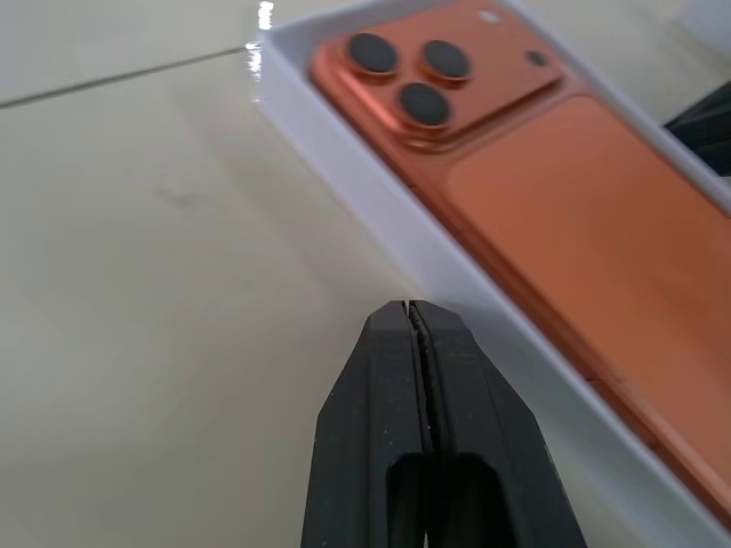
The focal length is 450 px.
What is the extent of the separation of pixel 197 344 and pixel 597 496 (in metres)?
0.093

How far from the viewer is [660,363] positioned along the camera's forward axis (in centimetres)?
9.2

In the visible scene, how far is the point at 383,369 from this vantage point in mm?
67

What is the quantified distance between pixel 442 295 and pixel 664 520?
0.064 metres

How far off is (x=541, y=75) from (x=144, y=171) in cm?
10.6

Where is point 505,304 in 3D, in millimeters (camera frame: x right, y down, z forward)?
(29, 6, 94)

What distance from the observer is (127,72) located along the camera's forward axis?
115 mm

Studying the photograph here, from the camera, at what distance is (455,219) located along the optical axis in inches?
3.88

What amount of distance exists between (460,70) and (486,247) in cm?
4.6

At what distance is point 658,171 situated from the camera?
129 mm

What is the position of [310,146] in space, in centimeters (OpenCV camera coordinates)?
(-1.4, -3.3, 11.4)

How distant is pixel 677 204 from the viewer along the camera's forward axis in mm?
123

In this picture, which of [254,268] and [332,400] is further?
[254,268]

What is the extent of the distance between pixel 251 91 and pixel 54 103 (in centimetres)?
4.8

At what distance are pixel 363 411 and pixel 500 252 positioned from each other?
5.1 cm

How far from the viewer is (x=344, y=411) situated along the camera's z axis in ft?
0.206

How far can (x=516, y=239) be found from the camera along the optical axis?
0.324 ft

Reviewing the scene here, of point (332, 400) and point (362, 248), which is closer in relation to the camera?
point (332, 400)

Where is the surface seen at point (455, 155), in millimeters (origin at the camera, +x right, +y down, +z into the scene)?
(21, -28, 104)

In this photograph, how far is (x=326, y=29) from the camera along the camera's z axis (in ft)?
0.375

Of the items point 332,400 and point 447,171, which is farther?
point 447,171
